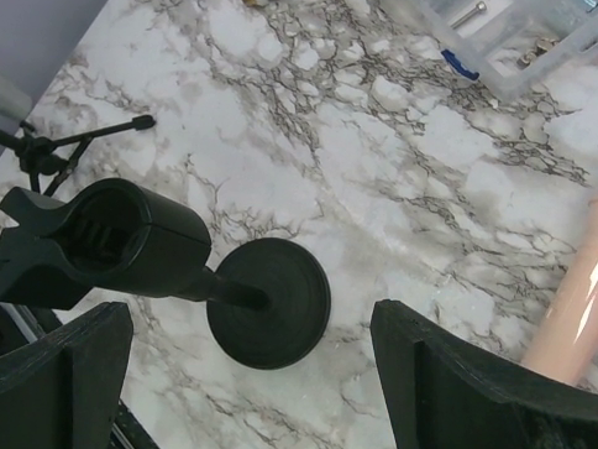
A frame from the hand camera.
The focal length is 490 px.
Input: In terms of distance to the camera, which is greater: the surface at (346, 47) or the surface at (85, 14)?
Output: surface at (85, 14)
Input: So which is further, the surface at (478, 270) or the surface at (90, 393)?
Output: surface at (478, 270)
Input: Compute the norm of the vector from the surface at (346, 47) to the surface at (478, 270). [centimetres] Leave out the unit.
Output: 23.0
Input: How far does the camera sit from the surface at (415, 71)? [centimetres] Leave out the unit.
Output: 41.9
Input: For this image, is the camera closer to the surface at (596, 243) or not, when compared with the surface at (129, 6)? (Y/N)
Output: Y
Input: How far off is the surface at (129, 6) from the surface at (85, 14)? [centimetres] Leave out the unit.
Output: 9.4
